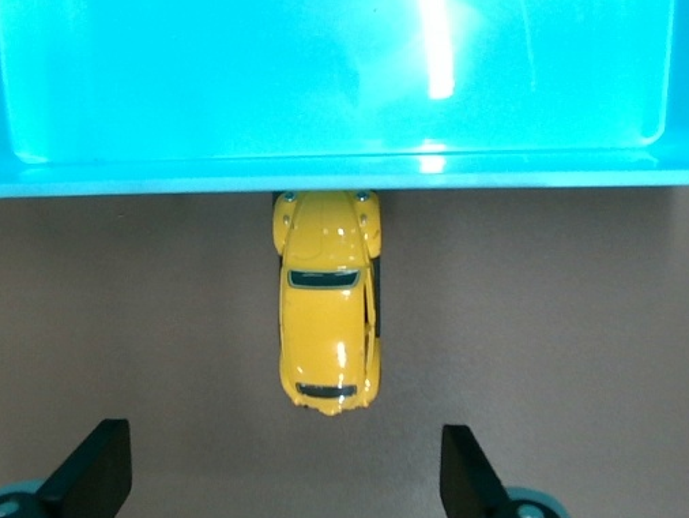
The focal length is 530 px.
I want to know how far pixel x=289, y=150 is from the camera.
24.2 centimetres
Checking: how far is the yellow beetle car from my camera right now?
22.2 centimetres
